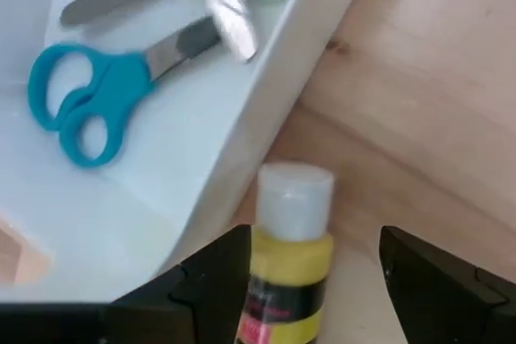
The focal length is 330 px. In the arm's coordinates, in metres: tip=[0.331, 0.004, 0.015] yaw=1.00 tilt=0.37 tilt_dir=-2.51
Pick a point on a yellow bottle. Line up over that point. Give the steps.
Yellow bottle: pixel (291, 237)
Going straight down, the gripper lands at: (320, 235)
Offset right in the image ≈ -0.009 m
Offset up in the image ≈ -0.001 m
Image right, in the arm's axes = (cos(yaw), sin(yaw)) = (cos(1.00), sin(1.00)) = (0.540, 0.841)
Image up, in the arm's axes = (-sin(yaw), cos(yaw)) = (-0.841, 0.540)
Move = offset right * image right + offset up * image up = -0.009 * (0.540, 0.841) + (-0.001) * (-0.841, 0.540) = (-0.004, -0.008) m
Target = tip + move = (0.331, 0.004) + (-0.004, -0.008) = (0.327, -0.004) m
Length of the move = sqrt((-0.004)^2 + (-0.008)^2) = 0.009 m
Lined up to begin with (within 0.02 m)? 0.009 < 0.02, so yes
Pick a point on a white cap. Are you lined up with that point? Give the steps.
White cap: pixel (296, 184)
Going straight down, the gripper lands at: (320, 235)
Offset right in the image ≈ -0.007 m
Offset up in the image ≈ 0.018 m
Image right, in the arm's axes = (cos(yaw), sin(yaw)) = (cos(1.00), sin(1.00)) = (0.540, 0.841)
Image up, in the arm's axes = (-sin(yaw), cos(yaw)) = (-0.841, 0.540)
Move = offset right * image right + offset up * image up = -0.007 * (0.540, 0.841) + 0.018 * (-0.841, 0.540) = (-0.019, 0.004) m
Target = tip + move = (0.331, 0.004) + (-0.019, 0.004) = (0.312, 0.008) m
Length of the move = sqrt((-0.019)^2 + 0.004^2) = 0.019 m
Lined up (within 0.02 m)? 0.019 < 0.02, so yes
